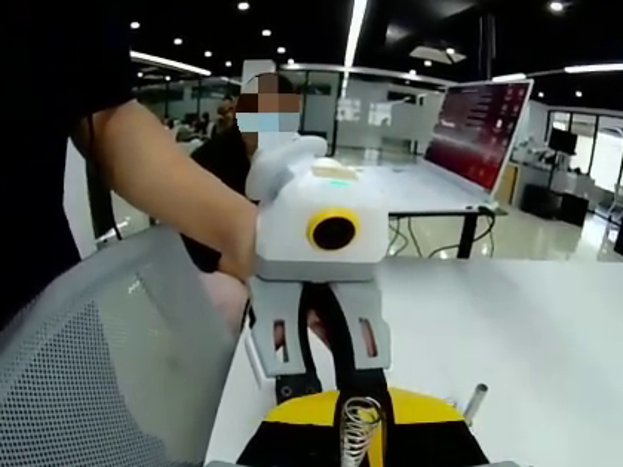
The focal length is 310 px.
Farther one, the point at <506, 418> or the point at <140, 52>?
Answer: The point at <140, 52>.
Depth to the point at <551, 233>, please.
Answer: About 333.2 centimeters.
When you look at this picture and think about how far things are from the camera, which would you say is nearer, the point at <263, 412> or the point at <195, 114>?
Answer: The point at <263, 412>.
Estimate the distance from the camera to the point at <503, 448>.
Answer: About 20.8 centimeters.
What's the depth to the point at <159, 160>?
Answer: About 27.4 centimeters.
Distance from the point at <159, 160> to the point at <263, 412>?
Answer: About 26.6 centimeters.
